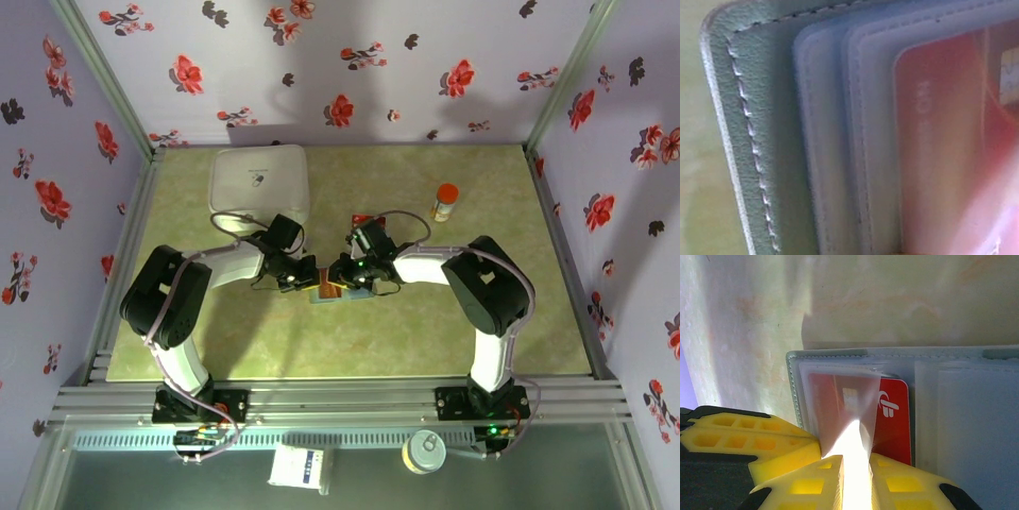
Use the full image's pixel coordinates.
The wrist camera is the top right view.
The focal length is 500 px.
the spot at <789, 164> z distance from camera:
3.2 inches
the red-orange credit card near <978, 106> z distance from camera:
3.5 inches
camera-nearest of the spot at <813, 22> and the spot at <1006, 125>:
the spot at <813, 22>
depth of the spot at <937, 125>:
3.4 inches
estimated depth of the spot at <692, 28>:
2.8 inches
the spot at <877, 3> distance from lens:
3.1 inches
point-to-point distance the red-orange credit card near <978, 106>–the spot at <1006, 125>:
0.4 inches
